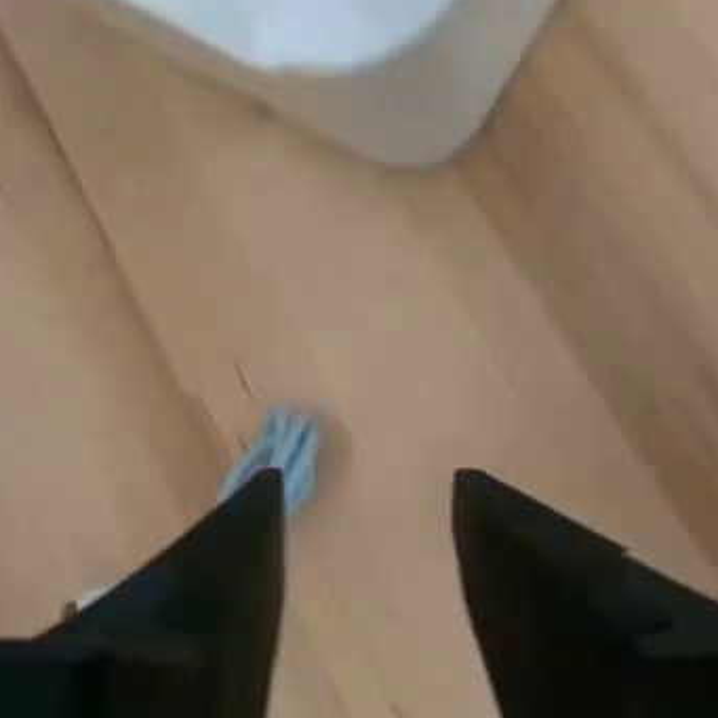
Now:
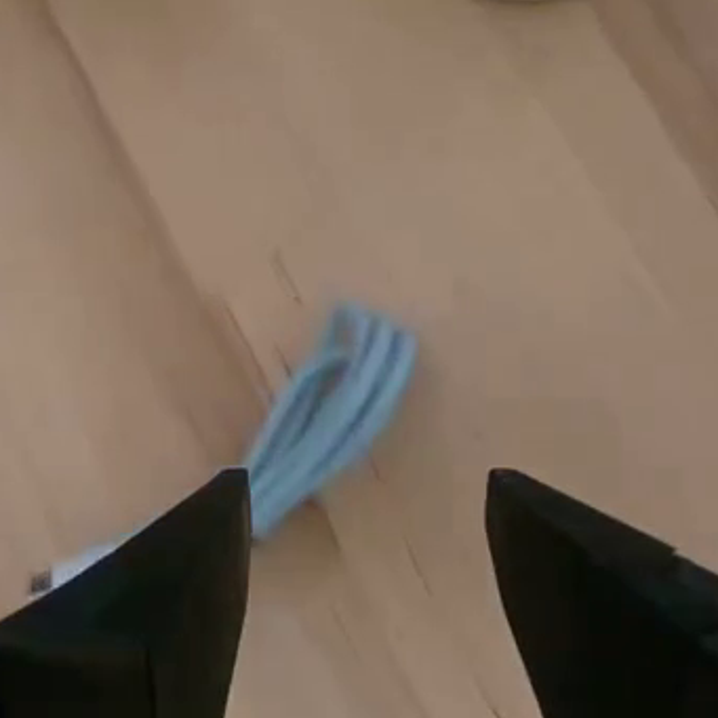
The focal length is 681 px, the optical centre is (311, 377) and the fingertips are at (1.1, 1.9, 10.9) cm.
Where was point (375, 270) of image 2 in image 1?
[304, 371]
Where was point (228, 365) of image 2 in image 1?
[201, 444]
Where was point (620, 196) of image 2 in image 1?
[481, 317]
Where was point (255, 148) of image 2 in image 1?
[221, 281]
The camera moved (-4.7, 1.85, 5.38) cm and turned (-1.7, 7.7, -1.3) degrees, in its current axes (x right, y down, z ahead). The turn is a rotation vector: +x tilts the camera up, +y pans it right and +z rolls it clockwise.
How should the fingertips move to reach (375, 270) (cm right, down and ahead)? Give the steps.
In image 1: (304, 371)
Lens distortion: small
Without the rotation = (304, 371) rotated by (1.7, -7.7, 1.3) degrees = (212, 349)
Shift in x = 212 - 375 = -163 px
Pixels from centre = 212 - 311 = -99 px
Depth = (focal length * move right - pixels from centre * move ahead) / shift = (681 * (-4.7) - (-99) * 5.38) / (-163) = (-3200.7 - (-532.62)) / (-163) = -2668.08 / (-163) = 16.4 cm
Right of the camera = (x - centre x) * depth / focal length = (375 - 311) * 16.4 / 681 = 1.5 cm
Down from the camera = (y - centre y) * depth / focal length = (270 - 377) * 16.4 / 681 = -2.6 cm
Offset = (right, down, depth) - fingertips = (1.5, -2.6, 16.4) - (1.1, 1.9, 10.9) = (0.4, -4.5, 5.5) cm
Is that point where the fingertips would close? no
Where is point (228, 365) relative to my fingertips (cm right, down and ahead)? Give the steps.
In image 1: (201, 444)
Lens distortion: small
Without the rotation = (201, 444) rotated by (1.7, -7.7, 1.3) degrees = (103, 422)
Shift in x = 103 - 228 = -125 px
Pixels from centre = 103 - 311 = -208 px
Depth = (focal length * move right - pixels from centre * move ahead) / shift = (681 * (-4.7) - (-208) * 5.38) / (-125) = (-3200.7 - (-1119.04)) / (-125) = -2081.66 / (-125) = 16.7 cm
Right of the camera = (x - centre x) * depth / focal length = (228 - 311) * 16.7 / 681 = -2.0 cm
Down from the camera = (y - centre y) * depth / focal length = (365 - 377) * 16.7 / 681 = -0.3 cm
Offset = (right, down, depth) - fingertips = (-2.0, -0.3, 16.7) - (1.1, 1.9, 10.9) = (-3.1, -2.2, 5.8) cm
Is that point where the fingertips would close? no
